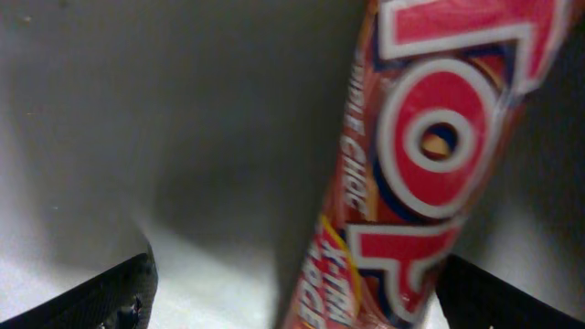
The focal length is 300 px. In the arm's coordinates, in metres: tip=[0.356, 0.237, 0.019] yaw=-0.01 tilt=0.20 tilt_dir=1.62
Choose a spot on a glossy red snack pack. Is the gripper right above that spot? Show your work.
Glossy red snack pack: pixel (453, 55)
Where the gripper would land: (292, 268)
Gap right in the image: about 0.034 m
Gap up in the image: about 0.063 m
Image right, in the arm's axes = (cos(yaw), sin(yaw)) = (cos(-0.01), sin(-0.01)) = (1.000, -0.010)
Image up, in the arm's axes = (-sin(yaw), cos(yaw)) = (0.010, 1.000)
Move = gap right * image right + gap up * image up = 0.034 * (1.000, -0.010) + 0.063 * (0.010, 1.000) = (0.035, 0.063) m
New position = tip + move = (0.356, 0.237) + (0.035, 0.063) = (0.391, 0.300) m
Distance to move = sqrt(0.035^2 + 0.063^2) = 0.072 m
Lined up (within 0.02 m)? 0.072 >= 0.02, so no
